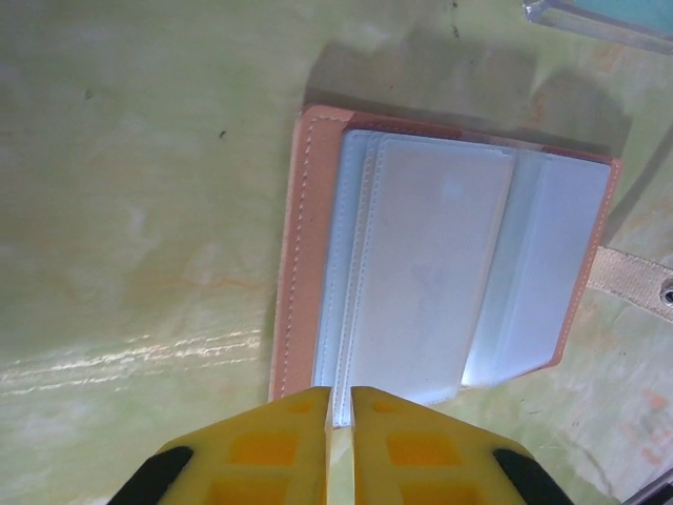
What's the distance to the surface at (119,162) from the camera position?
[A] 3.6 in
[B] 1.9 in
[A]
how far away is the surface at (387,37) from the surface at (119,162)
[A] 4.9 in
[B] 1.9 in
[C] 3.1 in
[D] 7.7 in
[C]
How far is the surface at (175,186) from where the picture was taken?
[A] 7.9 in
[B] 3.9 in
[B]
Which is nearer to the camera, would you say: the surface at (387,37) or the surface at (114,109)?
[A] the surface at (114,109)
[B] the surface at (387,37)
[A]
When you look at this photo, can you tell me which of the two, the surface at (248,341) or the surface at (201,464), is positioned farther away from the camera that took it?
[A] the surface at (248,341)
[B] the surface at (201,464)
[A]
Find the distance between the surface at (114,109) and the surface at (347,37).
[A] 1.3 in
[B] 2.4 in
[B]
How far away does the surface at (347,37) sit from the point where this was shot?
[A] 6.3 in
[B] 4.3 in
[B]
